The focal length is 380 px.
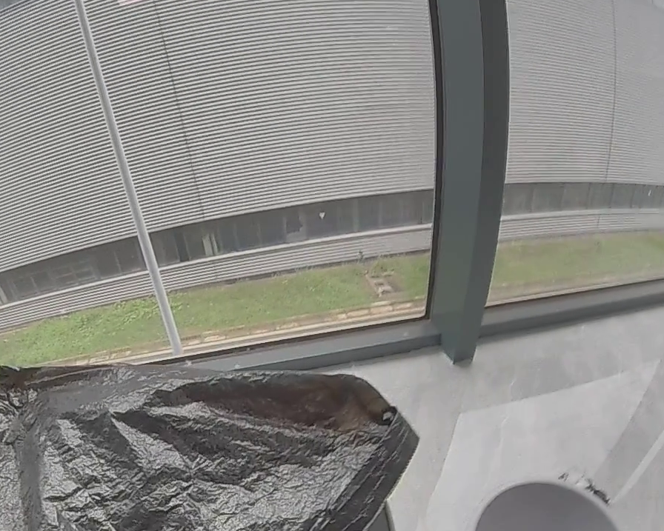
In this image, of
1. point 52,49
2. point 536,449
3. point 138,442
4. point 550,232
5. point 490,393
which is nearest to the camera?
point 138,442

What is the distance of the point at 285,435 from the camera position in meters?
0.223

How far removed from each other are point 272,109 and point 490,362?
2.724 ft

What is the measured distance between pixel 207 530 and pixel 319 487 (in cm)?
7.1

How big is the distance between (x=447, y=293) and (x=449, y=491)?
491 mm

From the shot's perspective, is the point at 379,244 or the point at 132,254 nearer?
the point at 132,254

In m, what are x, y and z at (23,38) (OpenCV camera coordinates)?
(-0.567, -0.512, 0.587)

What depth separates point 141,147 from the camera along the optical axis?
0.754 metres

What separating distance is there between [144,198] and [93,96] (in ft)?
0.808

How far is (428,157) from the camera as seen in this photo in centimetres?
96.0

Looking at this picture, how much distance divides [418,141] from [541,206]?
1.441 ft

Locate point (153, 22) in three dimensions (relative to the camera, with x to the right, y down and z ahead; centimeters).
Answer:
(-30.9, -50.3, 67.2)

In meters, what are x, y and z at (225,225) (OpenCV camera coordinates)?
(-0.238, -0.097, 0.878)

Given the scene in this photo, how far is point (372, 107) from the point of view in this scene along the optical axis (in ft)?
2.874

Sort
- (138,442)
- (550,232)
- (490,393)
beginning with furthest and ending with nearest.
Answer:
1. (550,232)
2. (490,393)
3. (138,442)

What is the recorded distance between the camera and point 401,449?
237mm

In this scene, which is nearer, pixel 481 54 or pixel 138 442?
pixel 138 442

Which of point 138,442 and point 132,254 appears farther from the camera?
point 132,254

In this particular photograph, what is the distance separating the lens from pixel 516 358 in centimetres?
105.9

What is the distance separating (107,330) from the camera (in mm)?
880

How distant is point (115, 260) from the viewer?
82.3cm

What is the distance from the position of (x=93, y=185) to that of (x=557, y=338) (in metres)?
1.317

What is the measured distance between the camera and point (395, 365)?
3.413 ft
